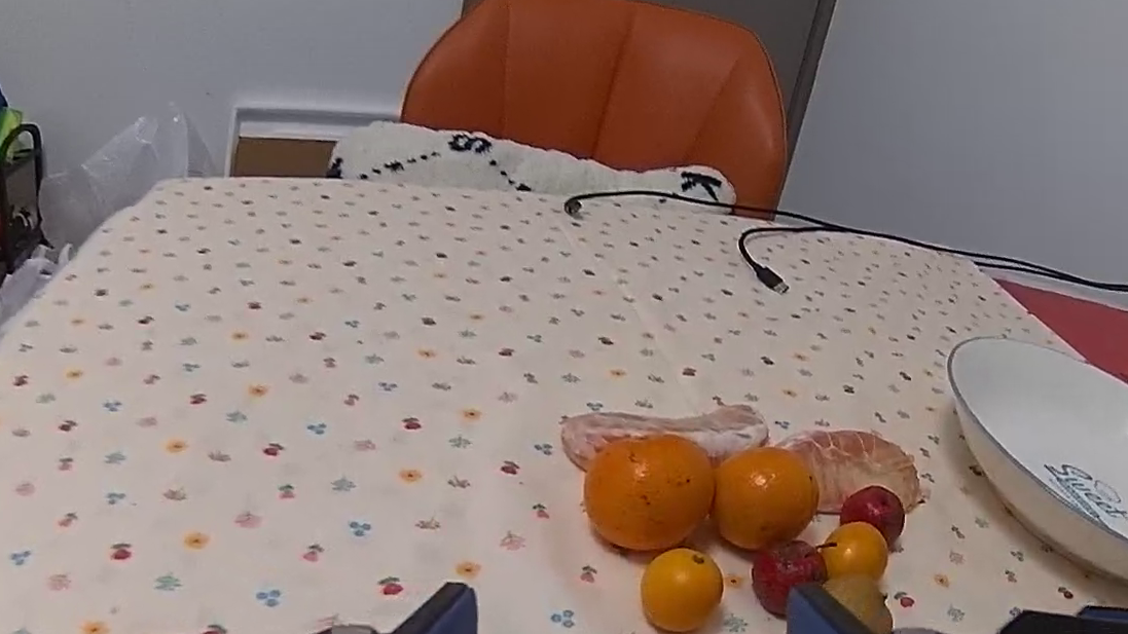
The physical width of the small orange at 767,492 comes out to 37 mm.
The physical width of the small round bright-orange citrus fruit at 682,585 comes out to 25 mm.
The nearer to the camera, of the small orange at 767,492 and the white plate, is the small orange.
